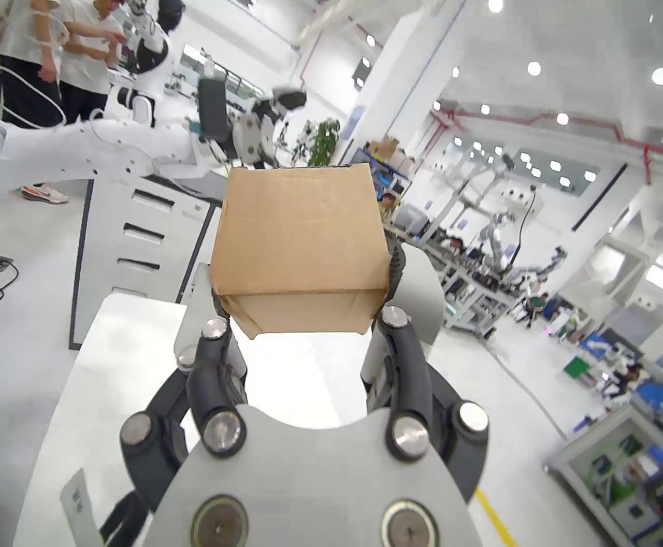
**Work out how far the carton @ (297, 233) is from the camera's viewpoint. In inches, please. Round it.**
4

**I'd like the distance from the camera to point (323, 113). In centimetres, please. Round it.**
626

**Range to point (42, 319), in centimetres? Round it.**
116

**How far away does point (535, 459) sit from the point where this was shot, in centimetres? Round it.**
206

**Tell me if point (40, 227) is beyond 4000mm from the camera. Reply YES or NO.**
NO

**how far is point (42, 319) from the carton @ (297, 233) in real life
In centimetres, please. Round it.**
173

